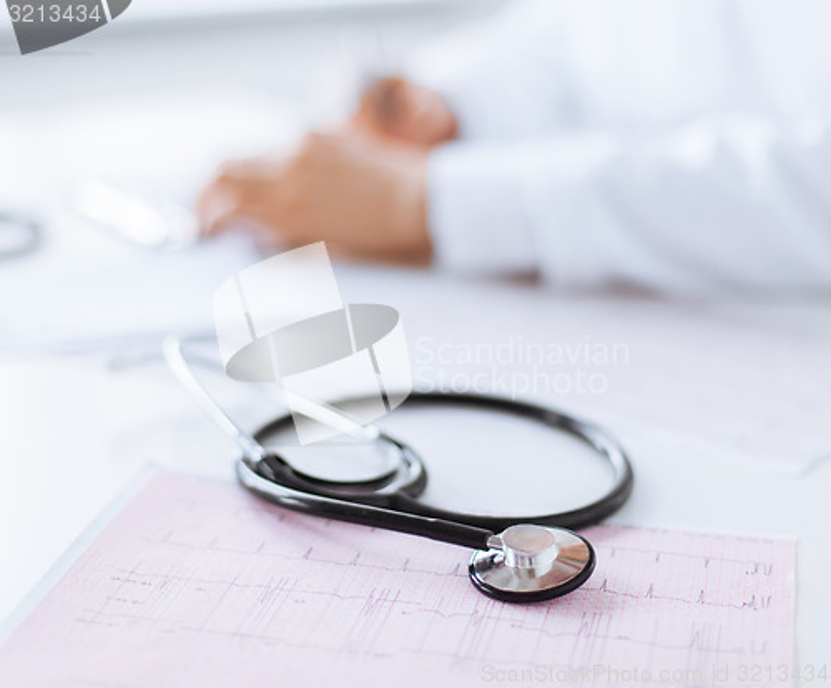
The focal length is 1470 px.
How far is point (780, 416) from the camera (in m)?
0.671
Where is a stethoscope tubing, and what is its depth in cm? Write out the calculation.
Location: (499, 522)
Edges: (253, 436), (632, 472)
Apparent span = √((632 - 253)² + (472 - 436)²) = 381 px
Physical span ≈ 15.5 cm
Depth = focal length × physical span / apparent span = 1470 × 15.5 / 381 = 59.8 cm
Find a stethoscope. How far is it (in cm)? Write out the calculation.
Location: (401, 489)
Edges: (172, 369), (590, 545)
Apparent span = √((590 - 172)² + (545 - 369)²) = 454 px
Physical span ≈ 17.6 cm
Depth = focal length × physical span / apparent span = 1470 × 17.6 / 454 = 57.0 cm
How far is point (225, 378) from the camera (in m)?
0.722
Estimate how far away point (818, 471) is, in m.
0.623
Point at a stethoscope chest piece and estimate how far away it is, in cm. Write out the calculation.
Location: (532, 564)
Edges: (469, 570), (594, 555)
Apparent span = √((594 - 469)² + (570 - 555)²) = 126 px
Physical span ≈ 4.6 cm
Depth = focal length × physical span / apparent span = 1470 × 4.6 / 126 = 53.7 cm
